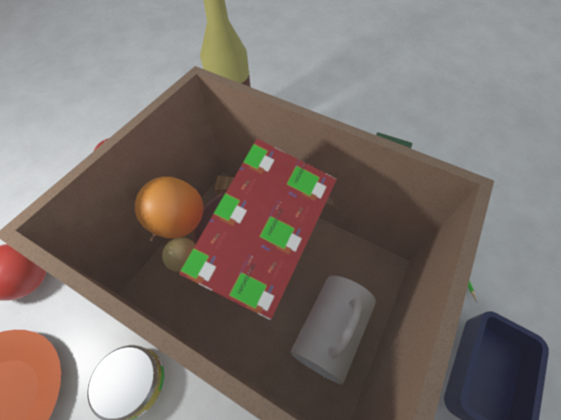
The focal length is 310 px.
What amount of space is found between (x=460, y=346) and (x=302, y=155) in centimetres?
35.1

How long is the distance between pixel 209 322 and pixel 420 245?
0.33 meters

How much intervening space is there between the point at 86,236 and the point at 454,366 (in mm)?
510

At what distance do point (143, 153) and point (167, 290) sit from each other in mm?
217

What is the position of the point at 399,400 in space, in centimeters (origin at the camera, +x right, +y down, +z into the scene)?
(10.1, 16.1, 26.4)

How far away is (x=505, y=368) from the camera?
1.398 ft

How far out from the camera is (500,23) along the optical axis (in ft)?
2.90

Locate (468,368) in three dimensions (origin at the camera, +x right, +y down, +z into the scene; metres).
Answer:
(0.236, 0.200, 0.389)

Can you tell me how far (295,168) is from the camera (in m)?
0.35

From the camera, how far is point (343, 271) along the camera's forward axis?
0.50m

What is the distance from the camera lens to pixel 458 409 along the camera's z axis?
380 millimetres

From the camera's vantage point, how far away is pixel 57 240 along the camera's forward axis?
1.138 feet

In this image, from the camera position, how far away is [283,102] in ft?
1.28

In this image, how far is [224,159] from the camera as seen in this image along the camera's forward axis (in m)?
0.57

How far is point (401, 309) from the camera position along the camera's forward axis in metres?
0.41

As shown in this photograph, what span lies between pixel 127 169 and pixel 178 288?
0.20 meters

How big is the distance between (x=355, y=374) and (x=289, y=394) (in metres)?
0.09

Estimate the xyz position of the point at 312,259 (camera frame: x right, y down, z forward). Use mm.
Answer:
(53, 81, 513)
